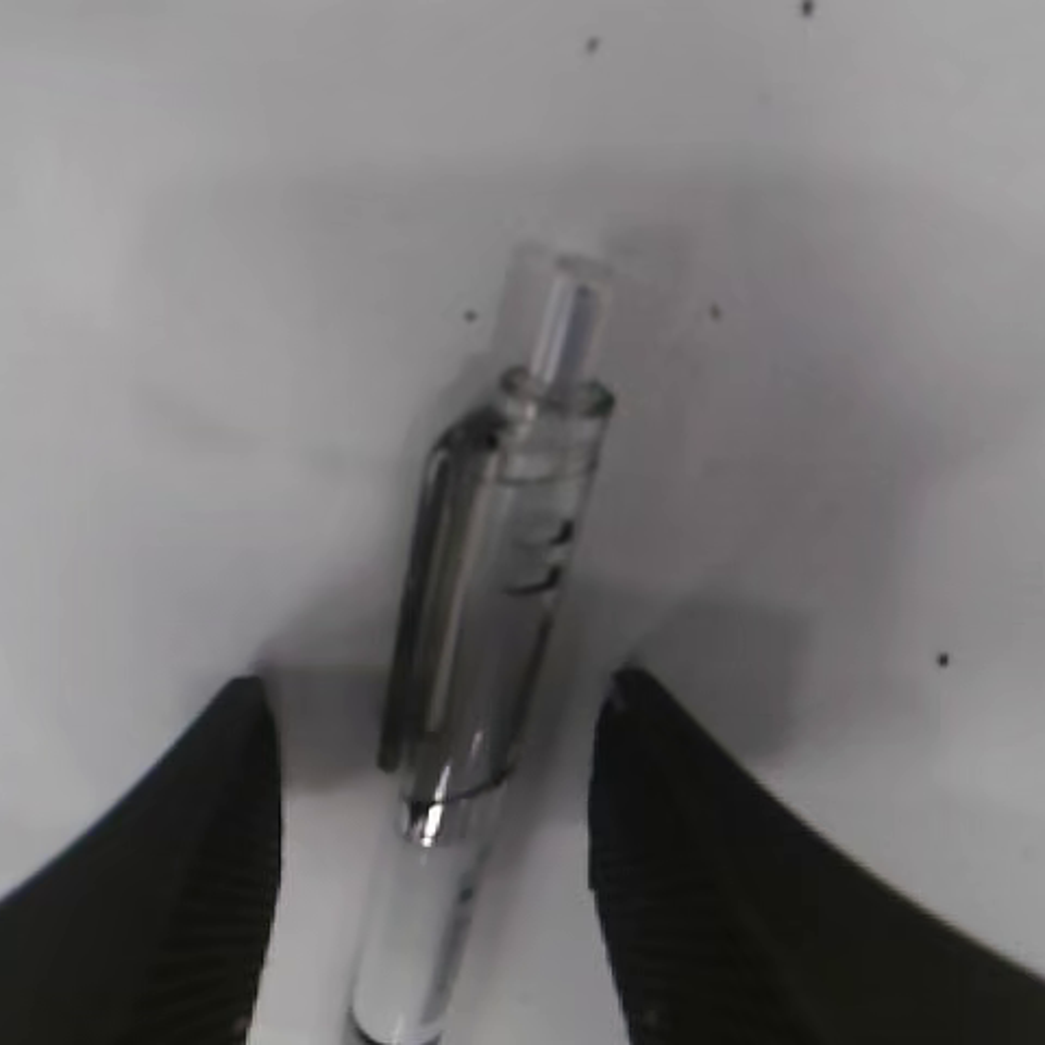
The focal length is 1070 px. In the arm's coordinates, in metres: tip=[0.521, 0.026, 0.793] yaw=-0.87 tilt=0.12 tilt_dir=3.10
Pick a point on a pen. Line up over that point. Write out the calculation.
Pen: pixel (490, 654)
Spot straight below the gripper: (430, 706)
Error right in the image ≈ 0.006 m
Error up in the image ≈ 0.016 m
Image right, in the arm's axes = (cos(yaw), sin(yaw)) = (cos(-0.87), sin(-0.87)) = (0.645, -0.764)
Image up, in the arm's axes = (-sin(yaw), cos(yaw)) = (0.764, 0.645)
Move = error right × image right + error up × image up = 0.006 × (0.645, -0.764) + 0.016 × (0.764, 0.645) = (0.016, 0.006) m
Target = tip + move = (0.521, 0.026) + (0.016, 0.006) = (0.537, 0.032) m
Distance to move = √(0.016² + 0.006²) = 0.017 m
Lined up to begin with (within 0.02 m)? 0.017 < 0.02, so yes
